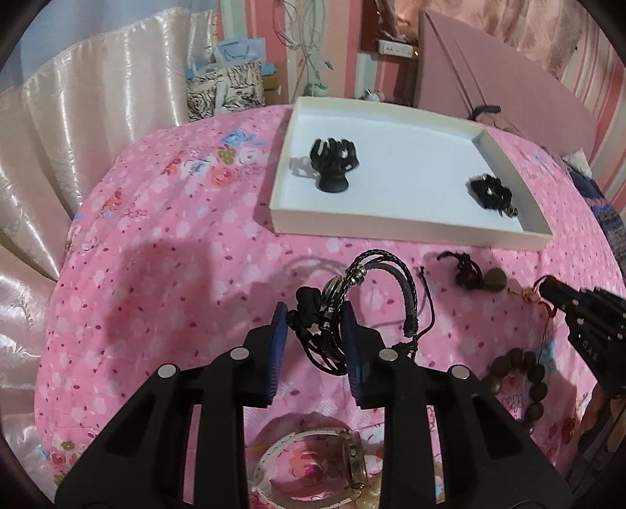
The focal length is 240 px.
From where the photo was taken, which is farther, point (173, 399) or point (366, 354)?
point (366, 354)

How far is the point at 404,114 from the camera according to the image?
318 millimetres

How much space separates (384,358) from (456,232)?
6.65 inches

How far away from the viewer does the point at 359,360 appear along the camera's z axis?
0.075m

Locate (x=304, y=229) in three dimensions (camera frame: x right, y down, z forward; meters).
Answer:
(-0.007, -0.017, 0.207)

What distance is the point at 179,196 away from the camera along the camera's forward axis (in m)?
0.212

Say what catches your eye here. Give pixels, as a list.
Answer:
- watch (352, 458)

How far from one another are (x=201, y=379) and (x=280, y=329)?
0.131 ft

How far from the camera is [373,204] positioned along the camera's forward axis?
23.6 centimetres

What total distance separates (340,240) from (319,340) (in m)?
0.115

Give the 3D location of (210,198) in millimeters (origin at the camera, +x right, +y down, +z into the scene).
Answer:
(-107, -54, 234)

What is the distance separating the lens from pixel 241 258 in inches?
7.85

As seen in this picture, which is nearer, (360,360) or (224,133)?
(360,360)

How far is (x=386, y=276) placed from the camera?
193 mm

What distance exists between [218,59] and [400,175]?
816mm

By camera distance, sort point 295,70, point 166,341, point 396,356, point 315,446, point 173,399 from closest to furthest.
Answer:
point 173,399, point 396,356, point 315,446, point 166,341, point 295,70

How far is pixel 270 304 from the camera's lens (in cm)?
17.8

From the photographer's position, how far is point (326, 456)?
11.6cm
